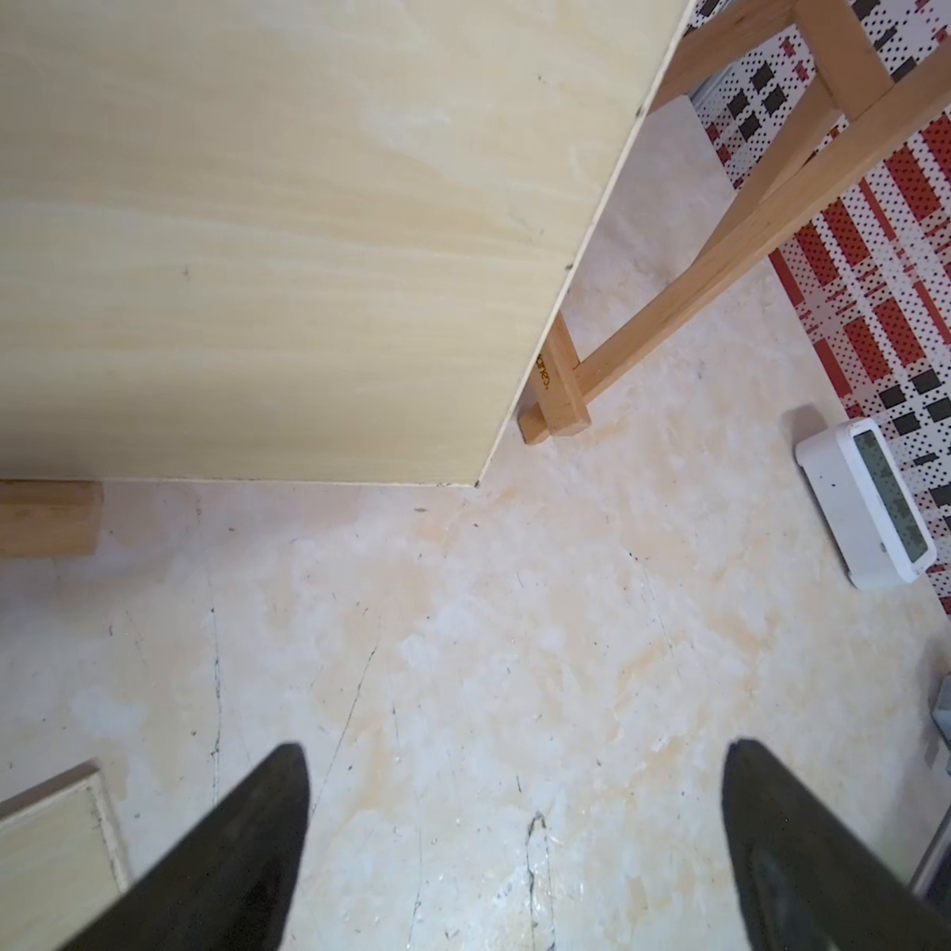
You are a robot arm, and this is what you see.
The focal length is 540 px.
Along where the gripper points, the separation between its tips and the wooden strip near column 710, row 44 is twenty-nine centimetres.
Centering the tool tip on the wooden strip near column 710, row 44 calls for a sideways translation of ten centimetres to the right.
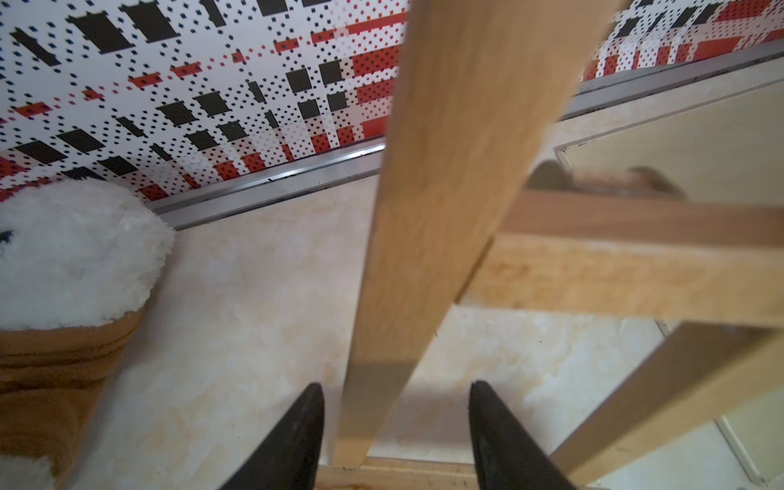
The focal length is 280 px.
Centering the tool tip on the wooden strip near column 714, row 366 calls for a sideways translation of eight centimetres to the right.
